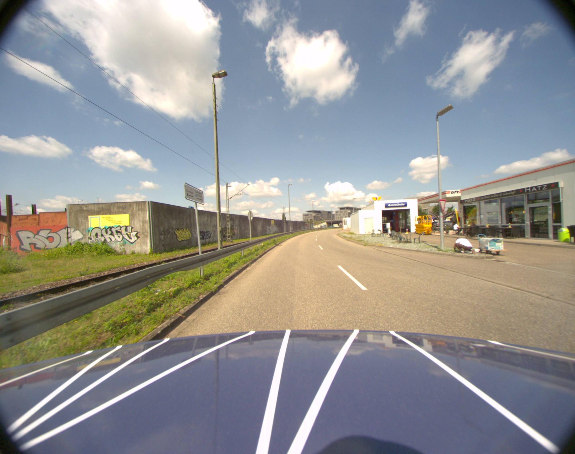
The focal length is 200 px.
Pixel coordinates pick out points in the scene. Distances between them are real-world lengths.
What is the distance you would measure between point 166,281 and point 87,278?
737cm

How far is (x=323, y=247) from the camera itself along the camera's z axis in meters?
15.0

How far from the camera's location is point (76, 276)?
28.1ft

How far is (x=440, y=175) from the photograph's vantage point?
10.6 metres

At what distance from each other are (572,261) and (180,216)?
2386 centimetres

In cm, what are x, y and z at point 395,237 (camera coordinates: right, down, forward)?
(1026, 77, 1939)

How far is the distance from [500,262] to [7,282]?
1951 cm

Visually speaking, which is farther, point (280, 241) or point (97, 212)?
point (280, 241)

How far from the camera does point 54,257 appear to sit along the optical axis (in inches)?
533

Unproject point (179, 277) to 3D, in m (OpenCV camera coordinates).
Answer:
(-2.42, 1.07, 4.46)

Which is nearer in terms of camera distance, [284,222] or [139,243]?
[139,243]

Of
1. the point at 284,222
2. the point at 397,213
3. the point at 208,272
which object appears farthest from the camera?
the point at 284,222

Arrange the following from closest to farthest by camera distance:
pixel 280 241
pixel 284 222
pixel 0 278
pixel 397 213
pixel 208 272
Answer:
pixel 208 272 → pixel 0 278 → pixel 280 241 → pixel 397 213 → pixel 284 222

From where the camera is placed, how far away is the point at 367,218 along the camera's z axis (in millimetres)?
27872

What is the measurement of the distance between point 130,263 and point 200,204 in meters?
9.16

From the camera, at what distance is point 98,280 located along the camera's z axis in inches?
318

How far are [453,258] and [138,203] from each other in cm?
1984

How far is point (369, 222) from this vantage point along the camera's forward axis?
91.3ft

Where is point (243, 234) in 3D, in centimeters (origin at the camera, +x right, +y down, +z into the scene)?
(-761, 82, 3418)

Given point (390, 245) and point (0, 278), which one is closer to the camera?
point (0, 278)

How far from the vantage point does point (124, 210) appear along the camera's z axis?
14980mm

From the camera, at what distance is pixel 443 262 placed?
833 cm

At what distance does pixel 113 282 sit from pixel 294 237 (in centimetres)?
2262
